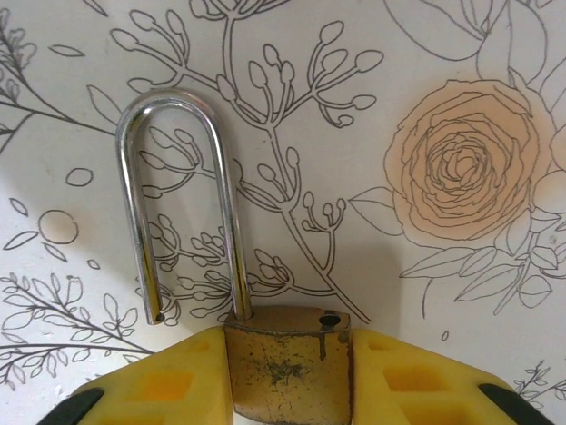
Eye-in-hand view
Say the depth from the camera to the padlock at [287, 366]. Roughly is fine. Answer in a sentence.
The padlock at [287, 366] sits about 78 millimeters away.
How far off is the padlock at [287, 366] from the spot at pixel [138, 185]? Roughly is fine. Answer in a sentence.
It's about 52 millimeters.
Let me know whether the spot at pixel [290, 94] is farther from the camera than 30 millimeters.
Yes
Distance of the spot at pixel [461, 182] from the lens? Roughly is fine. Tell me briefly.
84 millimeters from the camera.
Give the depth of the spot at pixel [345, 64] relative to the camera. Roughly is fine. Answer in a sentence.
It's 75 millimeters away.
